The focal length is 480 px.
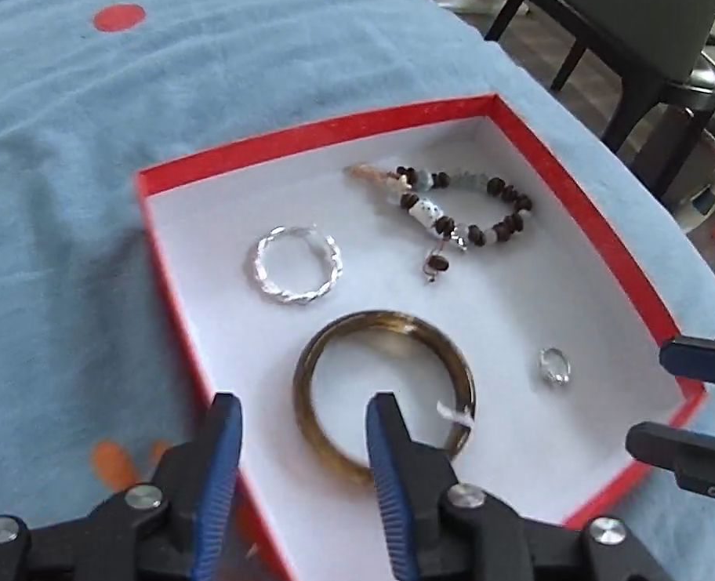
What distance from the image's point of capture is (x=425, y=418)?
7.77 inches

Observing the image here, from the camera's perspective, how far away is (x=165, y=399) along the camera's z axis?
17.1 centimetres

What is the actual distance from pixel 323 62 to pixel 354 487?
0.264 meters

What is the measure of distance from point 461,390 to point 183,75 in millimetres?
246

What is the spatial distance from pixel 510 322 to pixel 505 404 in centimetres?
4.2

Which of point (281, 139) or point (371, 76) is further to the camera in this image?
point (371, 76)

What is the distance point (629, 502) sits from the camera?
0.616 feet

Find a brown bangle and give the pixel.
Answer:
(456,368)

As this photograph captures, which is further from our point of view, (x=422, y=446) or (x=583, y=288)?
(x=583, y=288)

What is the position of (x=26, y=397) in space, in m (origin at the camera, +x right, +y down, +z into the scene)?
(-0.132, 0.045, 0.157)

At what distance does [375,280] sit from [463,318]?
46 millimetres

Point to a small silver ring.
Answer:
(554, 365)

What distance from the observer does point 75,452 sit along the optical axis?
15.3cm

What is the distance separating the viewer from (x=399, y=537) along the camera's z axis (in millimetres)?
79

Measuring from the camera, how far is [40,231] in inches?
7.70

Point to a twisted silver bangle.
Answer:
(295,266)

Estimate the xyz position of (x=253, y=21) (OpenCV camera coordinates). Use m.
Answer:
(-0.075, -0.205, 0.320)

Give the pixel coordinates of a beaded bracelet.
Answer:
(468, 215)

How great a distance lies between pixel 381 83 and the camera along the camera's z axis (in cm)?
30.0

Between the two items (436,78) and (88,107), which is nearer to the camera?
(88,107)

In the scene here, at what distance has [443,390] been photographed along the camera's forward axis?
0.205 m

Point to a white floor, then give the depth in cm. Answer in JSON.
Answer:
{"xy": [570, 254], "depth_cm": 24.9}
